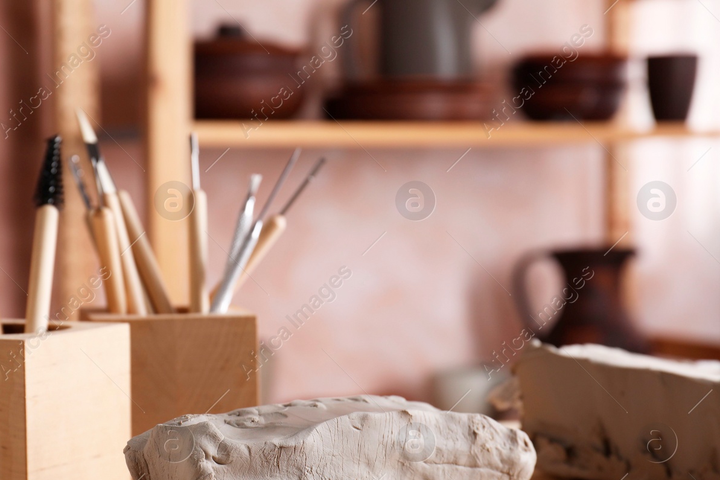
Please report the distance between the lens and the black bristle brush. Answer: 77.3cm.
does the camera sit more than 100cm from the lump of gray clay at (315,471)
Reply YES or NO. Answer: NO.
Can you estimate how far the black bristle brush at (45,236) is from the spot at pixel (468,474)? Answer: 25.5cm.
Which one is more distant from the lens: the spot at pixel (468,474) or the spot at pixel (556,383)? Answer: The spot at pixel (556,383).
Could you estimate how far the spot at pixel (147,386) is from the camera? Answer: 84.2cm.
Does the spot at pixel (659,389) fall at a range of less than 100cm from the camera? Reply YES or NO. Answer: YES.
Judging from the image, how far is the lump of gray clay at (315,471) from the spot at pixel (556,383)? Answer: 21.9cm.
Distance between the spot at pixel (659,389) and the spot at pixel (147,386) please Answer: 29.0cm.
